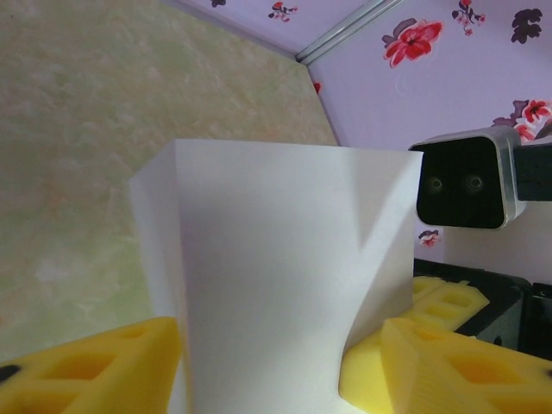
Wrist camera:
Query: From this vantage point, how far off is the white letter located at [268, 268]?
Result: 8.8 centimeters
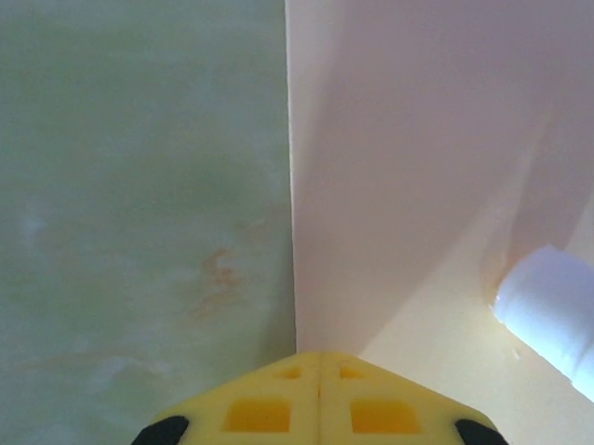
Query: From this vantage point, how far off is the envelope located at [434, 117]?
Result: 10.1 centimeters
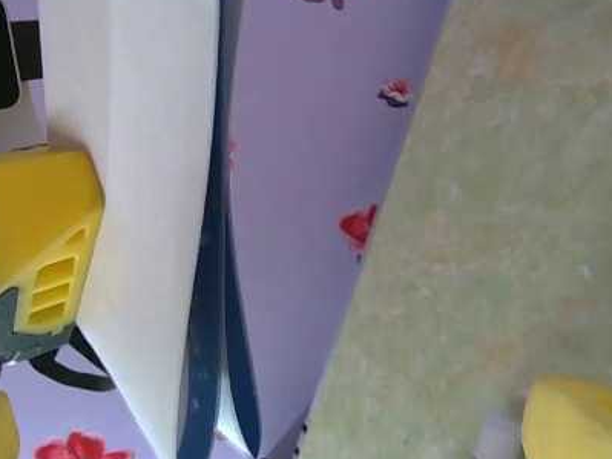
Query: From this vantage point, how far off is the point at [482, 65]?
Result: 56.5 centimeters
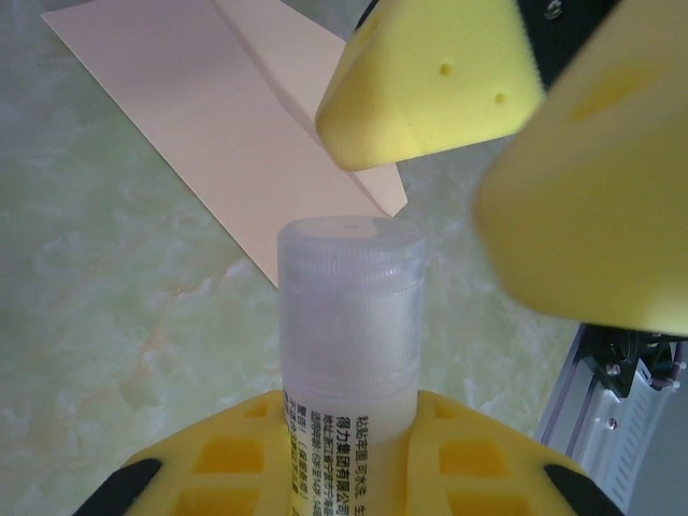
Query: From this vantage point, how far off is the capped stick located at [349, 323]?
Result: 6.2 centimeters
